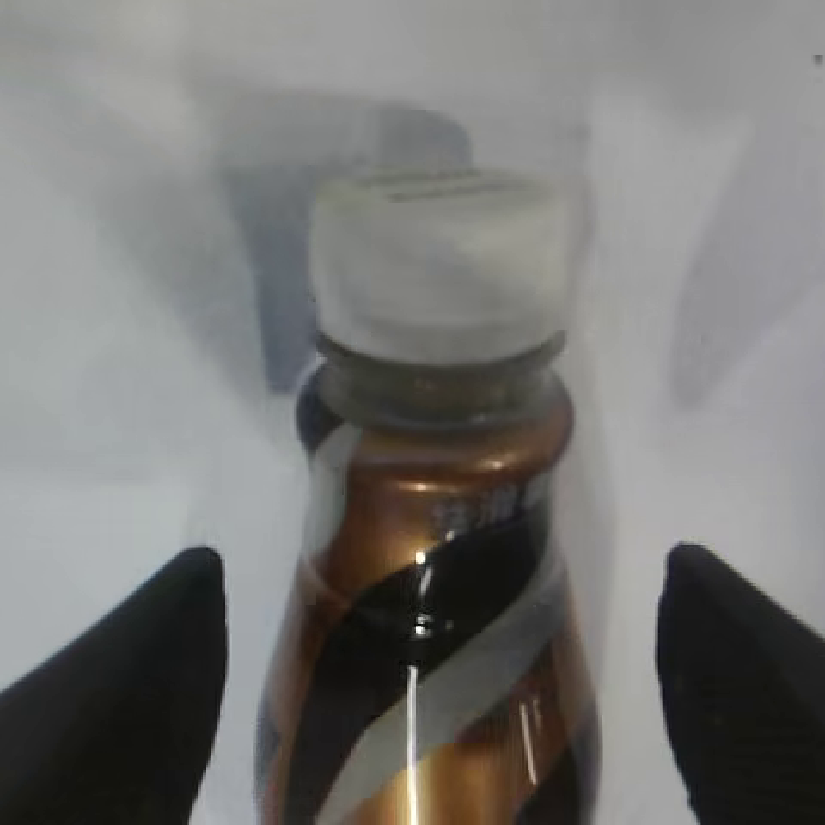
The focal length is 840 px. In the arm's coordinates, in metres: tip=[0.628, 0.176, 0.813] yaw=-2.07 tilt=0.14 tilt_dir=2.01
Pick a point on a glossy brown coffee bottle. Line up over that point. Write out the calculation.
Glossy brown coffee bottle: pixel (428, 700)
Going straight down, the gripper lands at: (443, 607)
Gap right in the picture ≈ 0.000 m
Gap up in the picture ≈ -0.004 m
Picture right, in the arm's axes = (cos(yaw), sin(yaw)) = (cos(-2.07), sin(-2.07)) = (-0.479, -0.878)
Picture up, in the arm's axes = (-sin(yaw), cos(yaw)) = (0.878, -0.479)
Move = gap right × picture right + gap up × picture up = 0.000 × (-0.479, -0.878) + (-0.004) × (0.878, -0.479) = (-0.004, 0.002) m
New position = tip + move = (0.628, 0.176) + (-0.004, 0.002) = (0.624, 0.178) m
Length of the move = √((-0.004)² + 0.002²) = 0.004 m
Lined up already (within 0.02 m)? 0.004 < 0.02, so yes
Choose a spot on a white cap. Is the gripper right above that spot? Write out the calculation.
White cap: pixel (439, 267)
Going straight down, the gripper lands at: (443, 607)
Gap right in the picture ≈ 0.000 m
Gap up in the picture ≈ 0.052 m
Picture right, in the arm's axes = (cos(yaw), sin(yaw)) = (cos(-2.07), sin(-2.07)) = (-0.479, -0.878)
Picture up, in the arm's axes = (-sin(yaw), cos(yaw)) = (0.878, -0.479)
Move = gap right × picture right + gap up × picture up = 0.000 × (-0.479, -0.878) + 0.052 × (0.878, -0.479) = (0.046, -0.025) m
New position = tip + move = (0.628, 0.176) + (0.046, -0.025) = (0.674, 0.151) m
Length of the move = √(0.046² + (-0.025)²) = 0.052 m
Lined up (within 0.02 m)? 0.052 ≥ 0.02, so no
